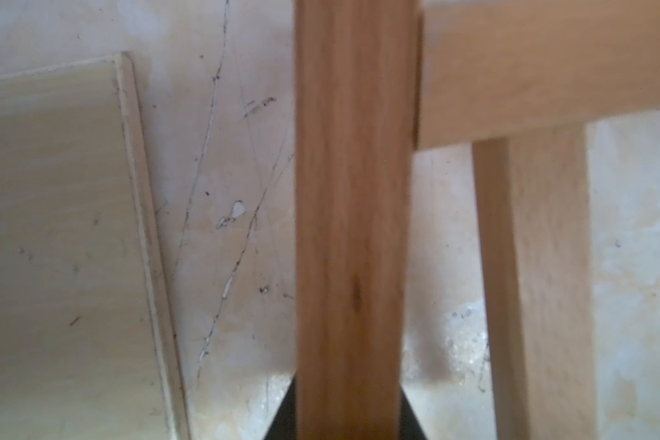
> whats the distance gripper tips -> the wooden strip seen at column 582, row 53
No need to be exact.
Around 99 millimeters.
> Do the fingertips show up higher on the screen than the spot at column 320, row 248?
No.
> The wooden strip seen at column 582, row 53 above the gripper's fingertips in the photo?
Yes.
